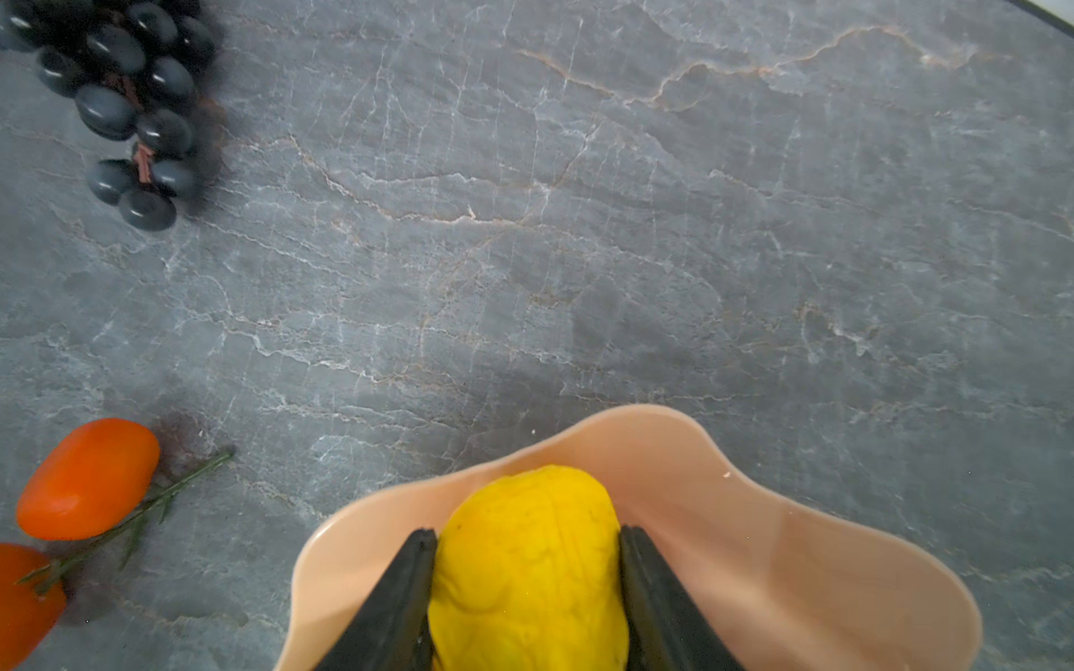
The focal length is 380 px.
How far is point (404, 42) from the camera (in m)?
0.207
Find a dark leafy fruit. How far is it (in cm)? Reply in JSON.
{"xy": [106, 110], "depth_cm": 16.0}
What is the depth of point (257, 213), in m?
0.190
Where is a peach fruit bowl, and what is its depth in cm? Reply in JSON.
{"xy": [818, 595], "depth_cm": 12.7}
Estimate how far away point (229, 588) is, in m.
0.165
